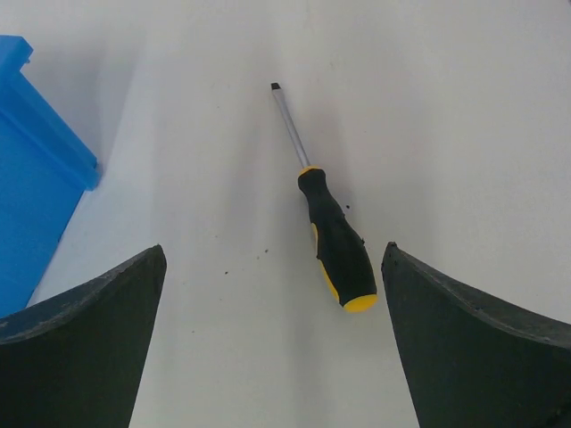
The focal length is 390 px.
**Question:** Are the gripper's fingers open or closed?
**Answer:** Open

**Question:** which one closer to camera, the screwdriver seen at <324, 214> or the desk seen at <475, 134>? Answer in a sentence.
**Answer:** Depth-wise, of the screwdriver seen at <324, 214> and the desk seen at <475, 134>, the nearer is the screwdriver.

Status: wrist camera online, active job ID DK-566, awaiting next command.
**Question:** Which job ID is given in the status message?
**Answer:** The active job ID is DK-566.

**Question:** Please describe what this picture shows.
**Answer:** A screwdriver with a black and yellow handle lies on a pale surface between two dark gripper fingers, with part of a blue object visible at the left edge.

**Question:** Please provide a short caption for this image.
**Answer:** Screwdriver on a pale surface

